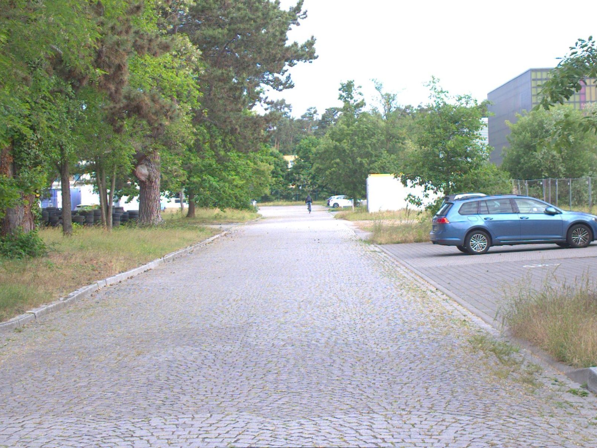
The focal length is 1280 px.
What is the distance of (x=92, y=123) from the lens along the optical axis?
41130 mm

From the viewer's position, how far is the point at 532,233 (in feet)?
107

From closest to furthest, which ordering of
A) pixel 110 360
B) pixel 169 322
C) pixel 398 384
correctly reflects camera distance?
1. pixel 398 384
2. pixel 110 360
3. pixel 169 322

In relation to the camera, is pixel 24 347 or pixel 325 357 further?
pixel 24 347

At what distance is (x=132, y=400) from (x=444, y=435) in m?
2.74

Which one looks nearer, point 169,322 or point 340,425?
point 340,425

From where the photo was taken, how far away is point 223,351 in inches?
500

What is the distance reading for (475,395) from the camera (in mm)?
9744

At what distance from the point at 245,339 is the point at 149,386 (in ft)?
11.1

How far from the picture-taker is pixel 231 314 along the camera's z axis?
17.1 meters

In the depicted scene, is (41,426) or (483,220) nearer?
(41,426)

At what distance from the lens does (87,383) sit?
10.9m

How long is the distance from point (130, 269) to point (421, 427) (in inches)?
752

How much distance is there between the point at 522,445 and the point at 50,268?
55.0 feet

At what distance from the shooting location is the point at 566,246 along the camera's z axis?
34.4 metres

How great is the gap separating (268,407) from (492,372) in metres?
2.61

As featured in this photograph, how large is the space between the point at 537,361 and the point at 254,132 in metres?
47.7

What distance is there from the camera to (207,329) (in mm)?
14984

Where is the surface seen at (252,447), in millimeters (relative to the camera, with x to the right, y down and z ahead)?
(-283, 1361, 7862)

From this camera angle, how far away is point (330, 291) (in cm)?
2099

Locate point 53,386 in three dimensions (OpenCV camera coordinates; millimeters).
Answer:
(-2062, 1359, 10783)

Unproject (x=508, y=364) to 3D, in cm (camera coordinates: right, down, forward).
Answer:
(188, 125, 1151)

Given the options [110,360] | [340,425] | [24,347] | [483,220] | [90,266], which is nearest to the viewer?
[340,425]
